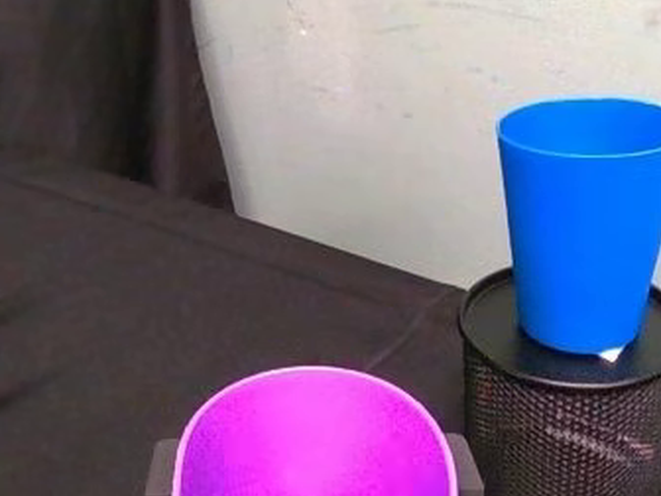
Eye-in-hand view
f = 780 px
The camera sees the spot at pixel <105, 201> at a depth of 69 cm.
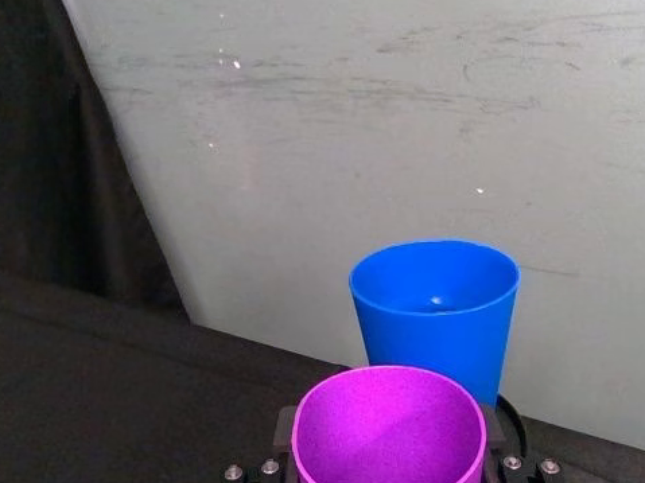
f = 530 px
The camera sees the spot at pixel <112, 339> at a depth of 51 cm.
